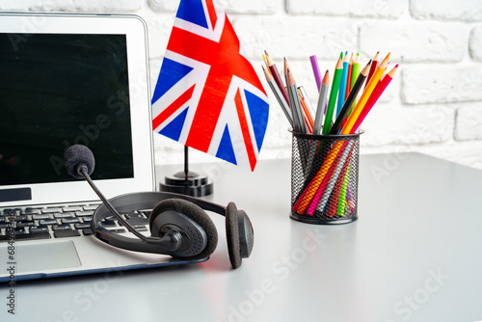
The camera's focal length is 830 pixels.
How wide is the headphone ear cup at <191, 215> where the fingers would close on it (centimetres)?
6.6
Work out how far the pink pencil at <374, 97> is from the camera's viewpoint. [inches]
35.2
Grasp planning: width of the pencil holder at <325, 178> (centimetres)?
7.3
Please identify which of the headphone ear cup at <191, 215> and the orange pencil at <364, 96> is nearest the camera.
headphone ear cup
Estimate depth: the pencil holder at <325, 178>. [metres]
0.910
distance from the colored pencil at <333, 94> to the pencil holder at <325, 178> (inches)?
3.6
